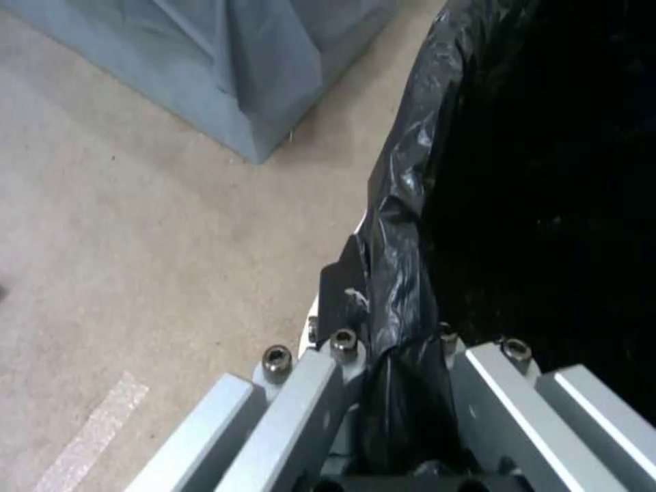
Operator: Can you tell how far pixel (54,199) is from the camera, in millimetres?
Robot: about 634 millimetres
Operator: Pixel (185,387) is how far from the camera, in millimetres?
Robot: about 446 millimetres
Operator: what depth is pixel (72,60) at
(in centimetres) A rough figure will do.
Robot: about 87 centimetres
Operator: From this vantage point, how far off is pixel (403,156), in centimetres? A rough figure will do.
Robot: about 11 centimetres
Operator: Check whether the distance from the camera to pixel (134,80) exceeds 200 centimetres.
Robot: no
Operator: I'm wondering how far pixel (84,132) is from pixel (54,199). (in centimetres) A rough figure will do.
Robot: about 15 centimetres
